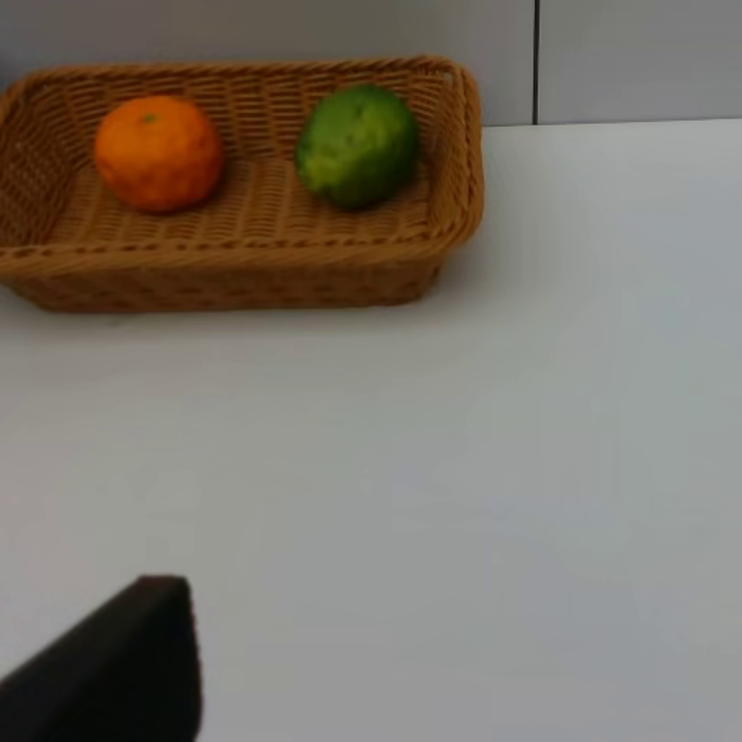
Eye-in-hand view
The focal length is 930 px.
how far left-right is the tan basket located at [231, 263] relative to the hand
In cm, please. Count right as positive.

-13.6

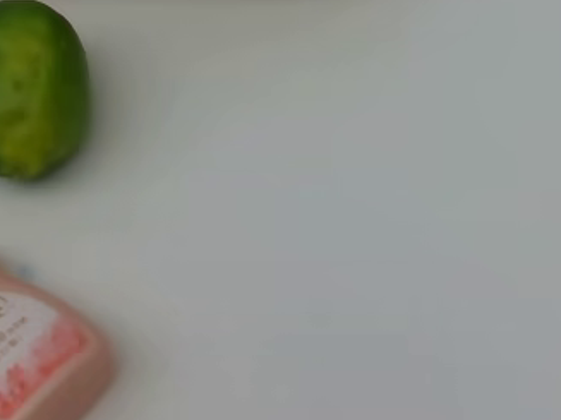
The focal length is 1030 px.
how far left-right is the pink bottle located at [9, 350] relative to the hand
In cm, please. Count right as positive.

-9.9

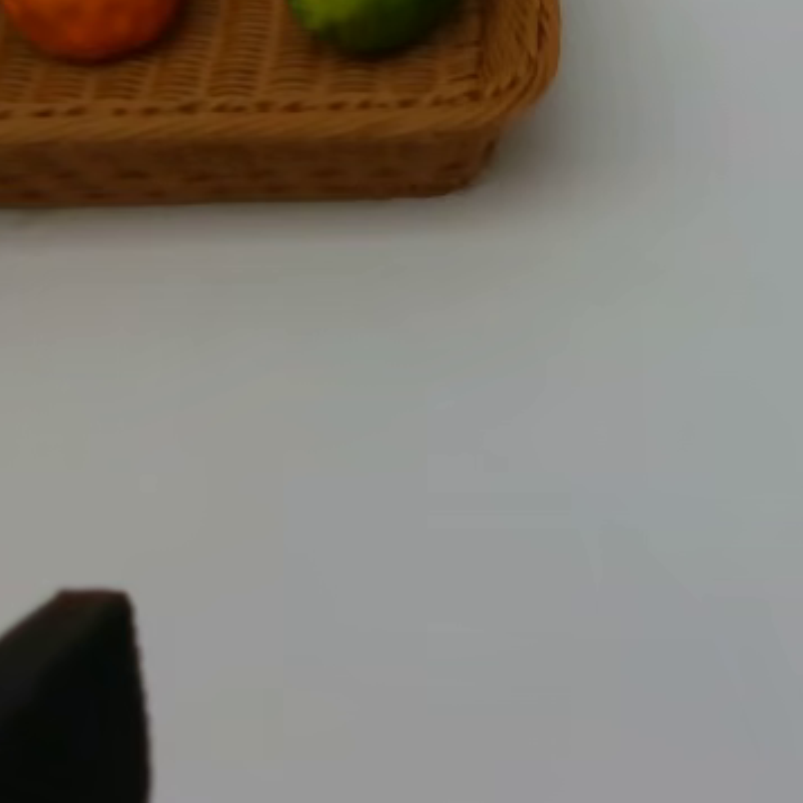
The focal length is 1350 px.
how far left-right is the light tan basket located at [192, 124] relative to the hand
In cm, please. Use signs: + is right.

-13.6

